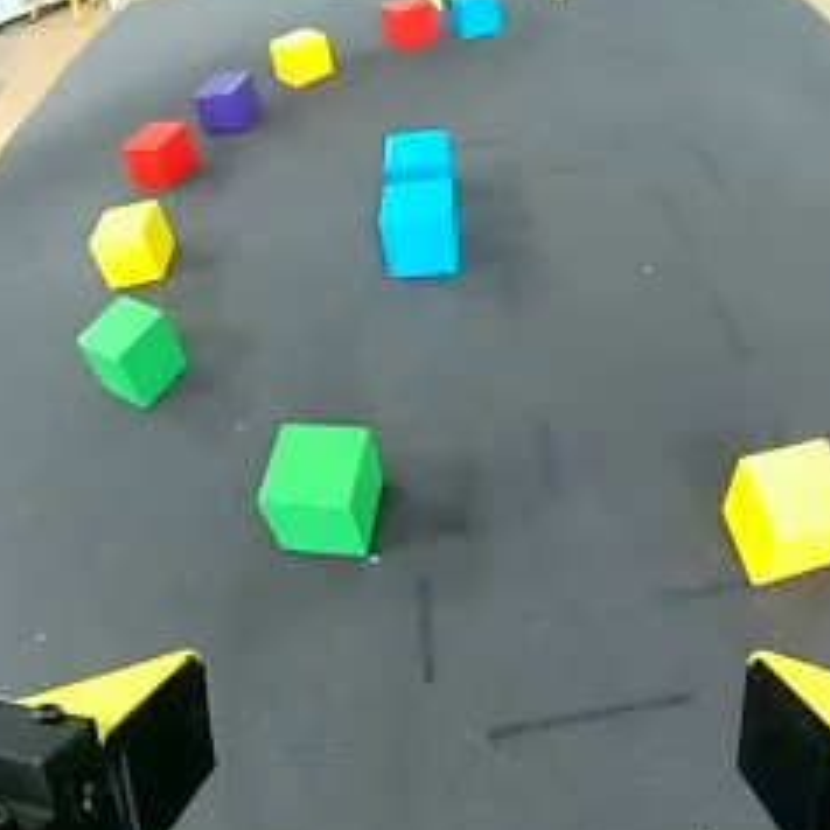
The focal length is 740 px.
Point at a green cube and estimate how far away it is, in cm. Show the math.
Position in the image: (320, 485)
Opposite edges: (320, 425), (320, 551)
Size in the image = 551 - 425 = 126 px
Physical size ≈ 4.0 cm
Depth = focal length · physical size / size in the image = 740 · 4.0 / 126 = 23.5 cm
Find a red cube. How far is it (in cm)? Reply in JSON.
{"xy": [166, 159], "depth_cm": 38.0}
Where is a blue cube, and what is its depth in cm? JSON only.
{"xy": [422, 239], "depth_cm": 30.6}
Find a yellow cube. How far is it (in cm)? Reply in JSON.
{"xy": [786, 509], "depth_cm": 19.9}
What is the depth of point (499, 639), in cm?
21.2
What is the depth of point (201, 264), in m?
0.34
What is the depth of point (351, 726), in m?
0.20
